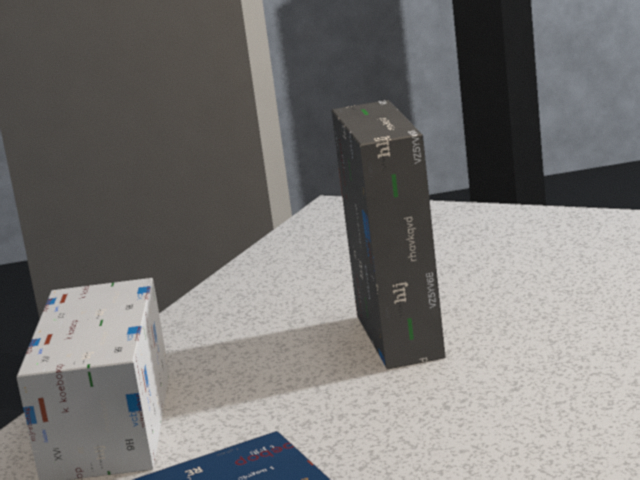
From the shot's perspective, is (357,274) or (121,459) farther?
(357,274)

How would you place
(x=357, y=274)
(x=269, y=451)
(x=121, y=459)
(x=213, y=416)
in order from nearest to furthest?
(x=269, y=451) → (x=121, y=459) → (x=213, y=416) → (x=357, y=274)

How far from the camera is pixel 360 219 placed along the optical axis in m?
0.945

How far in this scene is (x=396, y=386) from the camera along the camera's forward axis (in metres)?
0.925

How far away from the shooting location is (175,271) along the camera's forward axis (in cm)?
213.7

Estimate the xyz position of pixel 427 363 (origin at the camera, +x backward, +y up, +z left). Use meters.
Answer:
(-0.951, -0.082, -0.072)

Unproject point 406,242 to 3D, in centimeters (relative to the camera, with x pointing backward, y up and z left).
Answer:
(-92.2, -0.2, -5.6)

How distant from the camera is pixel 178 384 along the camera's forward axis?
38.12 inches

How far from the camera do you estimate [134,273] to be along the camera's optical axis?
7.139 ft

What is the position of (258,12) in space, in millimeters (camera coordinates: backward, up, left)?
(-1956, 312, 84)

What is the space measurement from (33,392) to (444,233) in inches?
17.59

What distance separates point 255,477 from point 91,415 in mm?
127

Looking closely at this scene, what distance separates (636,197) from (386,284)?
251.2cm

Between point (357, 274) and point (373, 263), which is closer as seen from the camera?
point (373, 263)

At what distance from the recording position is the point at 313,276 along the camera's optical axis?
112.5 cm

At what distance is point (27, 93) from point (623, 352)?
140.3cm

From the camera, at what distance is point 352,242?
0.997 metres

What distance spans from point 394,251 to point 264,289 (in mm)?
213

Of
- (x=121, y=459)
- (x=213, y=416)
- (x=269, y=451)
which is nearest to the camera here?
(x=269, y=451)

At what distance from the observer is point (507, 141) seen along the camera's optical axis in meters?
3.014

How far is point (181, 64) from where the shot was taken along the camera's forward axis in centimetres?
199.6

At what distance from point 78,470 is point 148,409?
55 mm
